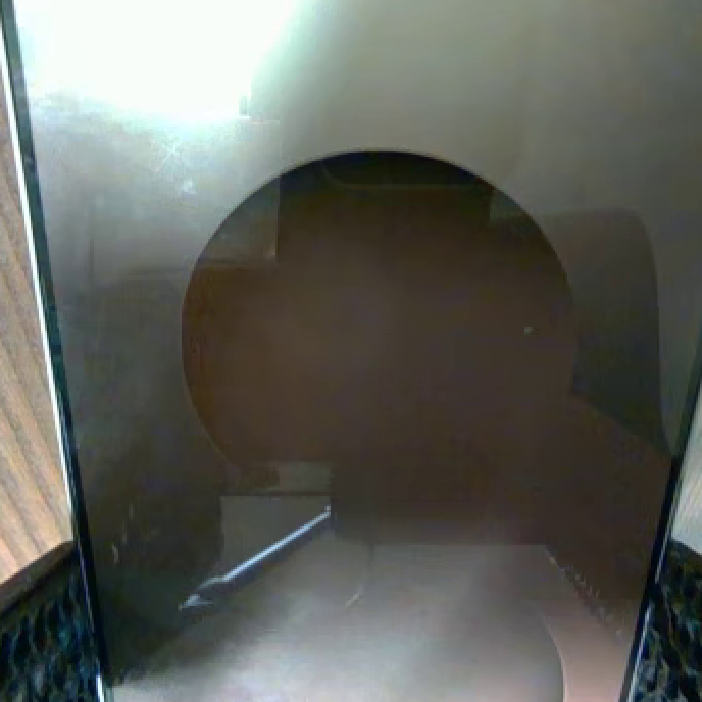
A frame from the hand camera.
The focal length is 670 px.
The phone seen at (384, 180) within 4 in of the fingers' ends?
yes
